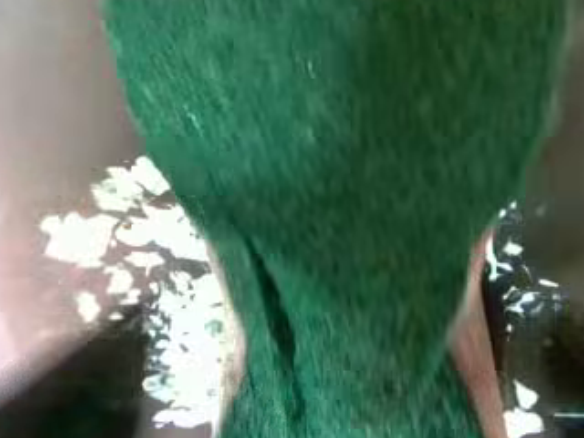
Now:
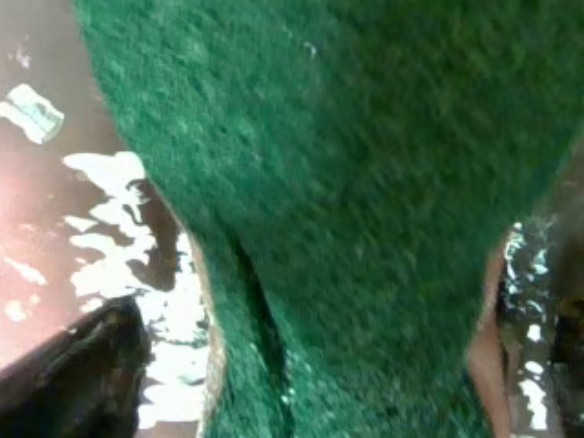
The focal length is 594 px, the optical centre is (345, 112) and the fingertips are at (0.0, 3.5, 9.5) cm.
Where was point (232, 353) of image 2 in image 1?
[251, 340]
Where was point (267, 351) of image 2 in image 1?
[279, 338]
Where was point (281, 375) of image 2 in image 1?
[292, 359]
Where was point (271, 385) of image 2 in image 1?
[284, 369]
